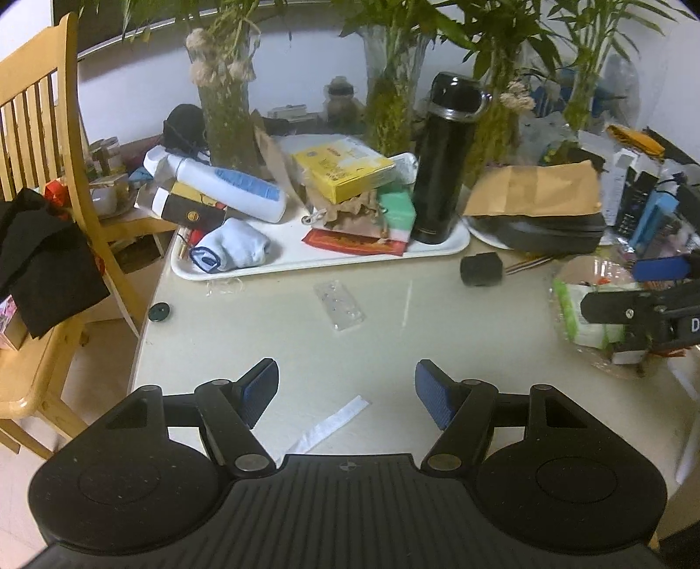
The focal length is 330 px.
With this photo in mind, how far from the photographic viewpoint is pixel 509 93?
1.153 feet

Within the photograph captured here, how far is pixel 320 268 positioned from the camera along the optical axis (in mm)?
419

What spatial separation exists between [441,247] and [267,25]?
829mm

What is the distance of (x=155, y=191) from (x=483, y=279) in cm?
46.1

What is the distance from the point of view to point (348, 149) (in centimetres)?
42.2

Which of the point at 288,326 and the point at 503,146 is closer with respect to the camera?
the point at 288,326

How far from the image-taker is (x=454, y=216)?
1.591 ft

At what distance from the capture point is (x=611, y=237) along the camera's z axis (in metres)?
0.492

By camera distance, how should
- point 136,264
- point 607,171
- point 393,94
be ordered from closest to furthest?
point 393,94
point 607,171
point 136,264

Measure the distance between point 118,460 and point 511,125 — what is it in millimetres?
666

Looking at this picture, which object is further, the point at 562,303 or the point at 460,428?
the point at 562,303

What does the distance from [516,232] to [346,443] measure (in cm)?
34.7

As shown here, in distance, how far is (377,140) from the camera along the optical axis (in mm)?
469

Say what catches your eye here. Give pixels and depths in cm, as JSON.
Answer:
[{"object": "white paper strip", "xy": [328, 424], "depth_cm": 27.6}, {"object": "table", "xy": [394, 341], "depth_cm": 34.4}]

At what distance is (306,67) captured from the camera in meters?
0.785

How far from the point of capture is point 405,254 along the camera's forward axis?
0.416 meters

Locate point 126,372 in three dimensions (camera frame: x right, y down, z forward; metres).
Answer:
(-0.646, 0.235, 0.770)

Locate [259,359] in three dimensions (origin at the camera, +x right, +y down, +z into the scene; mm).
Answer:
(-90, 69, 322)
